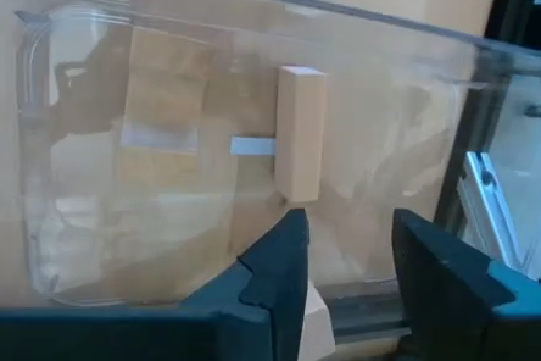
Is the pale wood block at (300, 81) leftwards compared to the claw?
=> Yes.
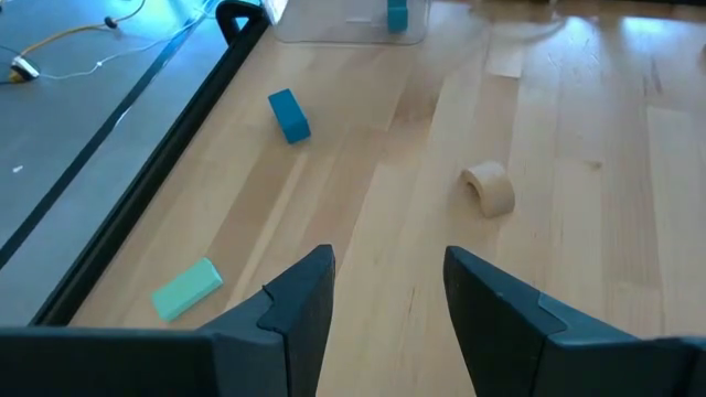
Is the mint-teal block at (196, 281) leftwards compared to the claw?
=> Yes.
